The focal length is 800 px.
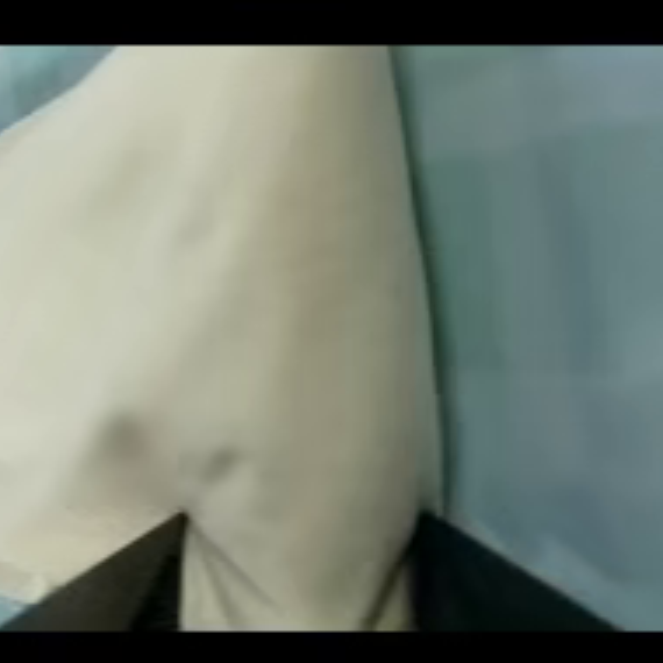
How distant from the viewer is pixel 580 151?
0.412ft

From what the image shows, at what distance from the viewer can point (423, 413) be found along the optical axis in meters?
0.150

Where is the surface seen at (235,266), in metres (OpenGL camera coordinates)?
(-0.018, 0.012, -0.149)

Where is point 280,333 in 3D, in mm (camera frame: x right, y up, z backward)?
(-9, 0, -145)

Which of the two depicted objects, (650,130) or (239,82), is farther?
(239,82)

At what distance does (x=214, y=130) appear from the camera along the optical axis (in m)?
0.153

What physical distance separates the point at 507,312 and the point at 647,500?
0.127 ft

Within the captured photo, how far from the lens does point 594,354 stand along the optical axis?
5.16 inches

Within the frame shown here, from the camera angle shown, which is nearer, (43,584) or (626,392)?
(626,392)

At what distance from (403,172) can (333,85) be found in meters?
0.020

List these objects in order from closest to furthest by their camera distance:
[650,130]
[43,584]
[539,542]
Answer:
[650,130] < [539,542] < [43,584]

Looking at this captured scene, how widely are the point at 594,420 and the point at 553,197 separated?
1.46 inches

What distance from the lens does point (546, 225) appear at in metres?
0.132

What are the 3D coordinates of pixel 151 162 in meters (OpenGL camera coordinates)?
(-0.038, 0.036, -0.170)

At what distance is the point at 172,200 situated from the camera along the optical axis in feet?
0.536

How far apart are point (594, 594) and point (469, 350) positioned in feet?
0.158

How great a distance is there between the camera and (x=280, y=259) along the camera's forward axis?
0.144 metres

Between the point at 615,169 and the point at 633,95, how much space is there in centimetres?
1.0

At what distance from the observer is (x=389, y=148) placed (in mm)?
148

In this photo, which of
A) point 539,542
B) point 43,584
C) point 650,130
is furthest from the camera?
point 43,584

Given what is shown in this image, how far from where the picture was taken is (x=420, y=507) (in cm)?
15.3

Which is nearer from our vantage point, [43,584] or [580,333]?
[580,333]
